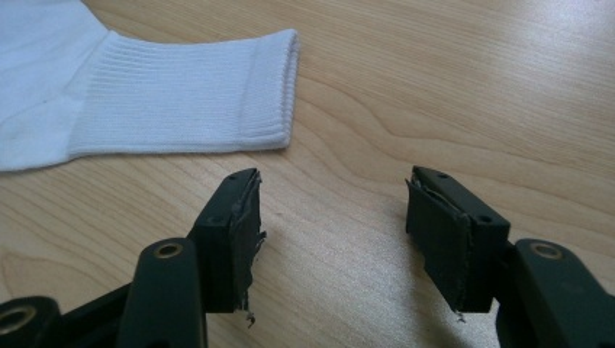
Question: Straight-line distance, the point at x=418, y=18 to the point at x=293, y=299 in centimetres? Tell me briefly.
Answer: 15.7 centimetres

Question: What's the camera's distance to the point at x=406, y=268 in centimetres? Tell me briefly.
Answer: 10.4 centimetres, roughly.

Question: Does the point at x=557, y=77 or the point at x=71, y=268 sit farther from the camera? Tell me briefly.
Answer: The point at x=557, y=77 sits farther back.

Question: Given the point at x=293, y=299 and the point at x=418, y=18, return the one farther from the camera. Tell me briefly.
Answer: The point at x=418, y=18, by depth.

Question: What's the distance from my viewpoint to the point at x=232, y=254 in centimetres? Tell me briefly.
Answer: The depth is 6.8 centimetres.

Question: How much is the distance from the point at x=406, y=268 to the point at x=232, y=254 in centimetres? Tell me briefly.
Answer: I get 6.3 centimetres.

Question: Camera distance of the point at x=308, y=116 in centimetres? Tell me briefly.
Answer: Maybe 14.3 centimetres.

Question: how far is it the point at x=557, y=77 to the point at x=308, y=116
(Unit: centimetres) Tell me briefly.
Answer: Roughly 11.2 centimetres in a straight line.

